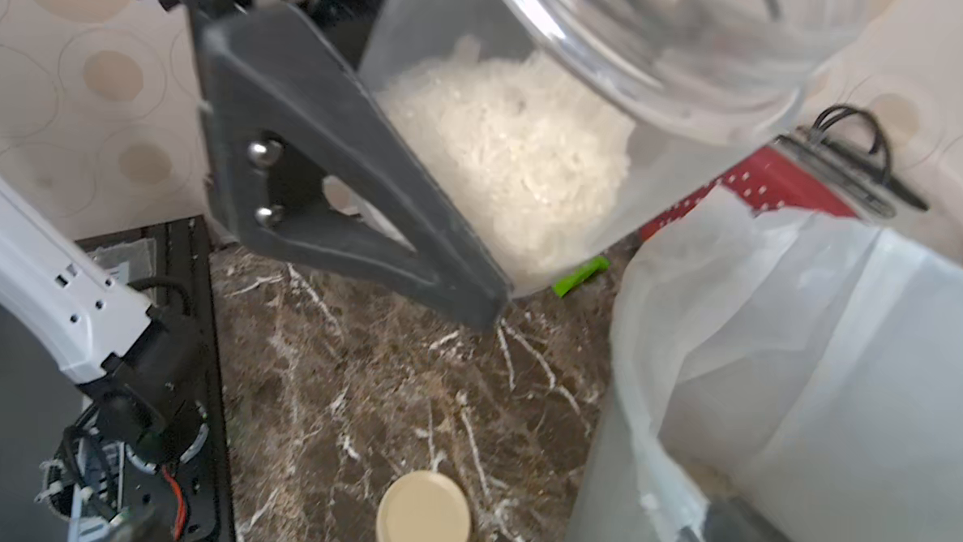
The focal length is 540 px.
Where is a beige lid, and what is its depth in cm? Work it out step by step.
Pixel: (421, 516)
Edges: (377, 528), (470, 528)
Span in the image = 470 - 377 = 93 px
True span ≈ 7.9 cm
Depth = focal length * true span / span in the image = 540 * 7.9 / 93 = 45.9 cm
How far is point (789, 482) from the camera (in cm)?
44.4
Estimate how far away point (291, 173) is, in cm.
13.1
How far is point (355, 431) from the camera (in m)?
0.542
